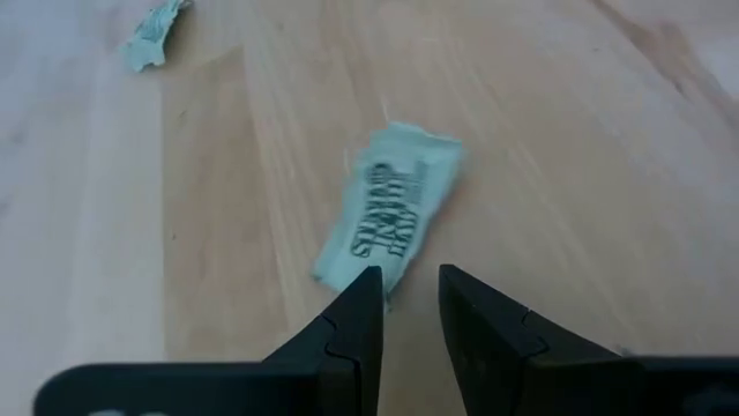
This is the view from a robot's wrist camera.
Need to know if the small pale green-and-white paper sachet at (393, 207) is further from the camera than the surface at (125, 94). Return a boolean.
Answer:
False
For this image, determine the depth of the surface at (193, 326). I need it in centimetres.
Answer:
13.0 centimetres
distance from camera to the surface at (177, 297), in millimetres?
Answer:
136 millimetres
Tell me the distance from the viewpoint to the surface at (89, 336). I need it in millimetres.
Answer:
142 millimetres
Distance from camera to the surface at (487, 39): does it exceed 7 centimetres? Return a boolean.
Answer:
True
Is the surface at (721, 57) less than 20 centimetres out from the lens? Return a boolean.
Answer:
True
